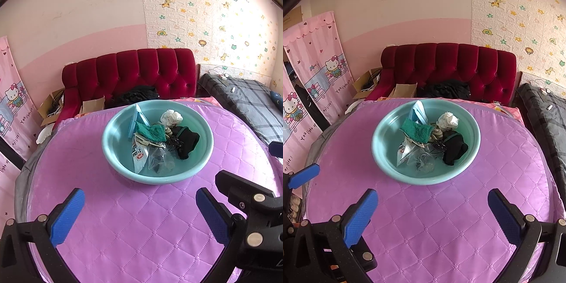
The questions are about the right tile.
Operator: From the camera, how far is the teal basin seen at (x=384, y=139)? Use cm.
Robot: 35.4 centimetres
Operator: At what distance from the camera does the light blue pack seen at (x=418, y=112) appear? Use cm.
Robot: 36.2 centimetres
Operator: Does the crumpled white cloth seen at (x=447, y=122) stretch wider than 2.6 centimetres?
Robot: yes
